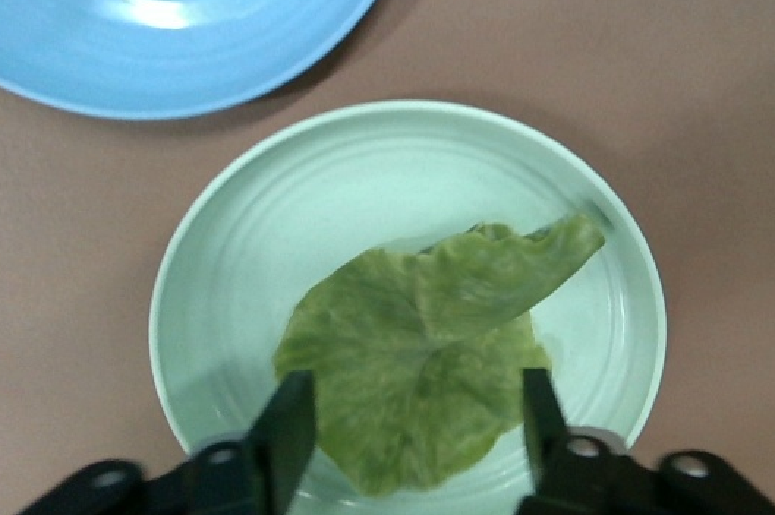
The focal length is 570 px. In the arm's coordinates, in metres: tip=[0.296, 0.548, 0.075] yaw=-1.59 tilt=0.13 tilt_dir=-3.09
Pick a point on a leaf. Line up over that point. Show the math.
Leaf: at (415, 343)
Spot straight below the gripper: (424, 317)
Offset right in the image ≈ -0.004 m
Offset up in the image ≈ -0.012 m
Image right, in the arm's axes = (cos(yaw), sin(yaw)) = (cos(-1.59), sin(-1.59)) = (-0.019, -1.000)
Image up, in the arm's axes = (-sin(yaw), cos(yaw)) = (1.000, -0.019)
Move = offset right × image right + offset up × image up = -0.004 × (-0.019, -1.000) + (-0.012) × (1.000, -0.019) = (-0.012, 0.004) m
Goal = tip + move = (0.296, 0.548) + (-0.012, 0.004) = (0.284, 0.552) m
Length of the move = √((-0.012)² + 0.004²) = 0.013 m
Lined up before moving (within 0.02 m)? 0.013 < 0.02, so yes
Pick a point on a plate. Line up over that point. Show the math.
Plate: at (399, 174)
Spot straight below the gripper: (424, 317)
Offset right in the image ≈ -0.009 m
Offset up in the image ≈ 0.050 m
Image right, in the arm's axes = (cos(yaw), sin(yaw)) = (cos(-1.59), sin(-1.59)) = (-0.019, -1.000)
Image up, in the arm's axes = (-sin(yaw), cos(yaw)) = (1.000, -0.019)
Move = offset right × image right + offset up × image up = -0.009 × (-0.019, -1.000) + 0.050 × (1.000, -0.019) = (0.050, 0.008) m
Goal = tip + move = (0.296, 0.548) + (0.050, 0.008) = (0.346, 0.556) m
Length of the move = √(0.050² + 0.008²) = 0.051 m
Lined up before moving (within 0.02 m)? 0.051 ≥ 0.02, so no
